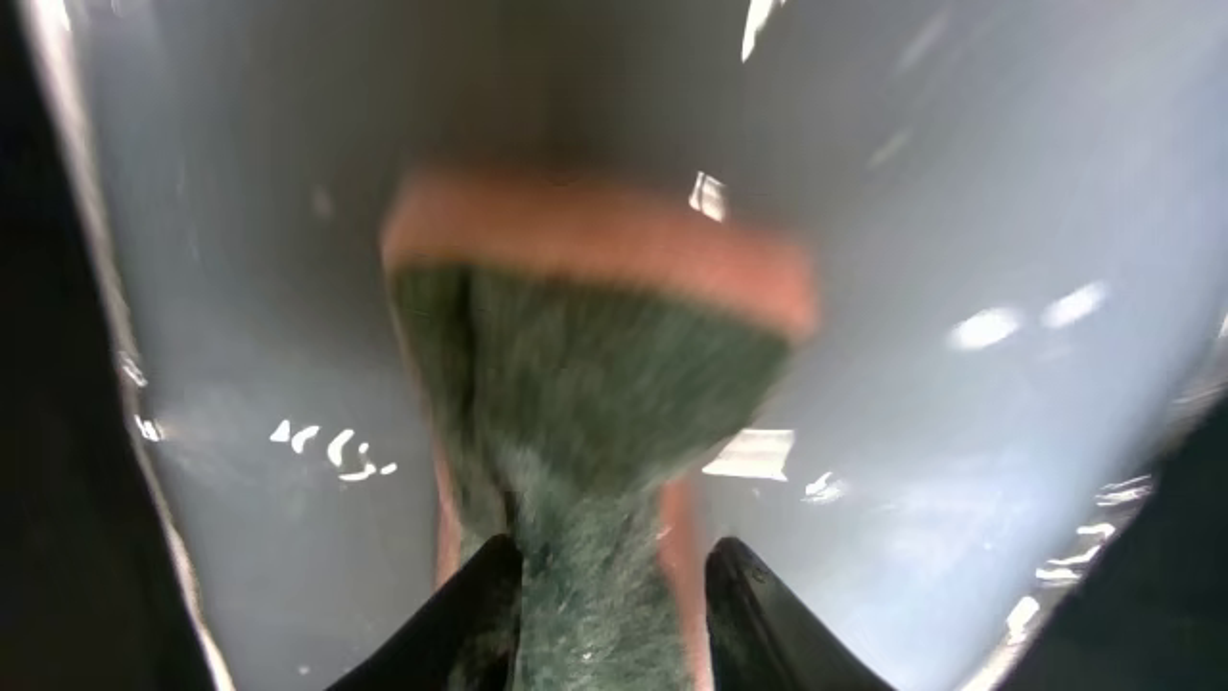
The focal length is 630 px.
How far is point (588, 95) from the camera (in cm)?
8.4
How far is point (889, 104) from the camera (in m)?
0.083
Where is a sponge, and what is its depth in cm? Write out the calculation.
Pixel: (574, 365)
Edges: (522, 587), (622, 187)
Size in the image = √((622 − 522)² + (587 − 187)²) = 412 px
Real size ≈ 6.0 cm
Depth = focal length × real size ÷ size in the image = 630 × 6.0 ÷ 412 = 9.2 cm
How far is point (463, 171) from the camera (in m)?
0.085
